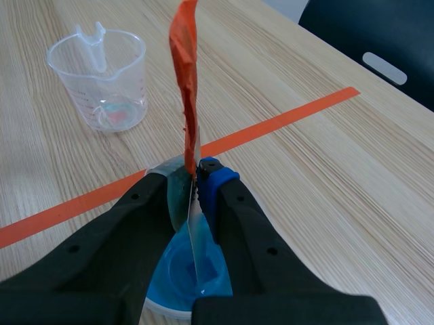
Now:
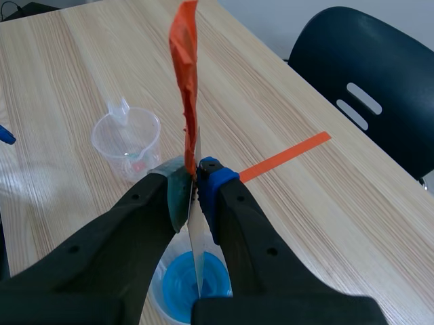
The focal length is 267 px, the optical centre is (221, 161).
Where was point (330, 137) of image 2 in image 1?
[359, 93]
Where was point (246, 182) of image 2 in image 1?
[259, 137]
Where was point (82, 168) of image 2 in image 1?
[40, 119]
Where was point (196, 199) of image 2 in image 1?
moved
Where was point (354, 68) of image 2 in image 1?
[372, 35]
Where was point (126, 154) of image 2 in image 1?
[101, 103]
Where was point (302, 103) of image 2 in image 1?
[320, 59]
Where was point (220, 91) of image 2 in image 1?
[222, 45]
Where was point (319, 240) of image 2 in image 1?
[364, 207]
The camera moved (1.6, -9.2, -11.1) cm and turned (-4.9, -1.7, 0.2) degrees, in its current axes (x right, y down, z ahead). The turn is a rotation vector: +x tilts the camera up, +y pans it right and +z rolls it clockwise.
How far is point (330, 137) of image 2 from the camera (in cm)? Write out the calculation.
Match in image 1: (359, 93)
Lens distortion: small
Corrected for the turn = (359, 93) rotated by (4.9, 1.7, -0.2) degrees = (373, 66)
Disparity in y = 66 - 137 = -71 px
Pixels from centre = 66 - 161 = -95 px
Depth = (focal length * move down - pixels from centre * move ahead) / disparity = (267 * (-9.2) - (-95) * (-11.1)) / (-71) = (-2456.4 - 1054.5) / (-71) = -3510.9 / (-71) = 49.4 cm
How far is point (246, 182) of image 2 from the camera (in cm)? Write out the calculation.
Match in image 1: (259, 137)
Lens distortion: small
Corrected for the turn = (259, 137) rotated by (4.9, 1.7, -0.2) degrees = (267, 113)
Disparity in y = 113 - 182 = -69 px
Pixels from centre = 113 - 161 = -48 px
Depth = (focal length * move down - pixels from centre * move ahead) / disparity = (267 * (-9.2) - (-48) * (-11.1)) / (-69) = (-2456.4 - 532.8) / (-69) = -2989.2 / (-69) = 43.3 cm
